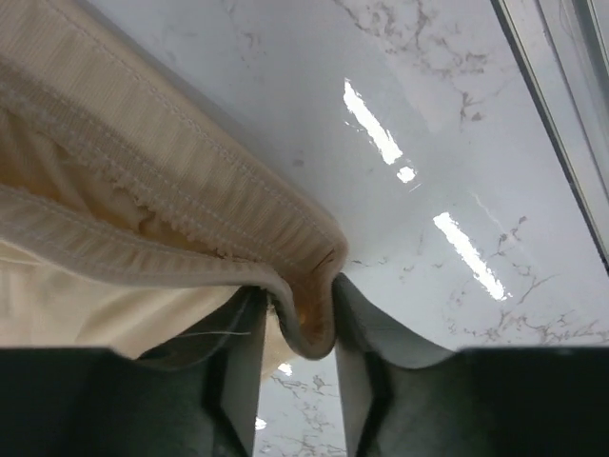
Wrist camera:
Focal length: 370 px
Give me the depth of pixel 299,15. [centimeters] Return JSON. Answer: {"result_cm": 10.1}
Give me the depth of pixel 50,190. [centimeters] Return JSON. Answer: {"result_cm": 11.6}
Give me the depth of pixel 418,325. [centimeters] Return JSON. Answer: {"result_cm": 17.9}
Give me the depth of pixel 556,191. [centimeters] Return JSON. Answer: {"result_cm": 14.1}
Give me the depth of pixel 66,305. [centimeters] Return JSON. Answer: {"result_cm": 14.3}
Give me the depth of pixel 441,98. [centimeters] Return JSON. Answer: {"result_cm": 11.7}
